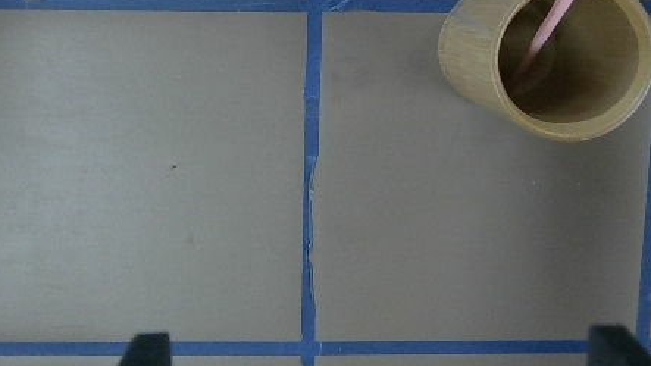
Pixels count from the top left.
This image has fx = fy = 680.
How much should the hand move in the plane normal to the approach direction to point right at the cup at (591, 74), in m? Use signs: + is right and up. 0.140, 0.045
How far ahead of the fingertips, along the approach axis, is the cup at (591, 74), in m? 0.237
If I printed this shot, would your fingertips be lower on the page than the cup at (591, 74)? yes
